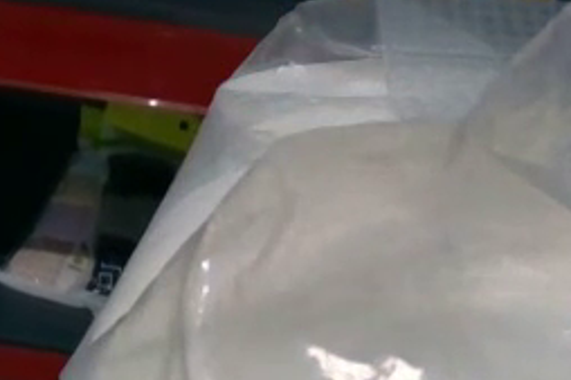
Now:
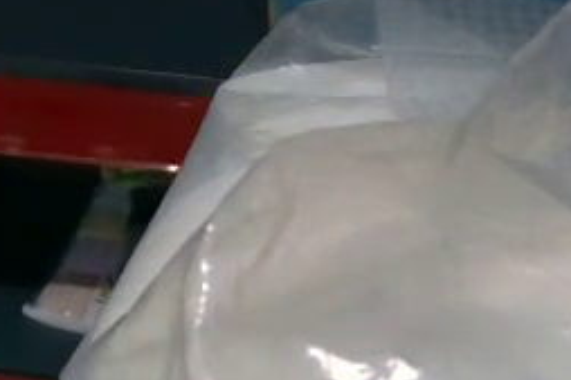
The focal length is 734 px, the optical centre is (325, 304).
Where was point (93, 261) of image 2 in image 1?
[67, 229]
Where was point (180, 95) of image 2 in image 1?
[166, 24]
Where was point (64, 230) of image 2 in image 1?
[37, 195]
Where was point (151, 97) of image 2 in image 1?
[138, 28]
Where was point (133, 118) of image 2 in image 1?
[118, 48]
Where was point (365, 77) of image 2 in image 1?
moved
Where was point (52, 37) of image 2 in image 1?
out of view
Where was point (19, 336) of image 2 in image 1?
out of view
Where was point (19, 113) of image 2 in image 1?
out of view
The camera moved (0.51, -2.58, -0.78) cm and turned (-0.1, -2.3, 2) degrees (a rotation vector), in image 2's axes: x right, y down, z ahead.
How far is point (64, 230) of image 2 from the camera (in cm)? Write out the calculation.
Same point in image 1: (37, 195)
Lens distortion: small
Corrected for the turn = (37, 195) rotated by (0.1, 2.3, -2) degrees = (67, 205)
Disparity in y = 205 - 230 = -25 px
Pixels from centre = 205 - 304 = -99 px
Depth = (focal length * move down - pixels from centre * move ahead) / disparity = (734 * (-2.58) - (-99) * (-0.78)) / (-25) = (-1893.72 - 77.22) / (-25) = -1970.94 / (-25) = 78.8 cm
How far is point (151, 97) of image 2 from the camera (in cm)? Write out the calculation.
Same point in image 1: (138, 28)
Lens distortion: small
Corrected for the turn = (138, 28) rotated by (0.1, 2.3, -2) degrees = (160, 35)
Disparity in y = 35 - 97 = -62 px
Pixels from centre = 35 - 304 = -269 px
Depth = (focal length * move down - pixels from centre * move ahead) / disparity = (734 * (-2.58) - (-269) * (-0.78)) / (-62) = (-1893.72 - 209.82) / (-62) = -2103.54 / (-62) = 33.9 cm
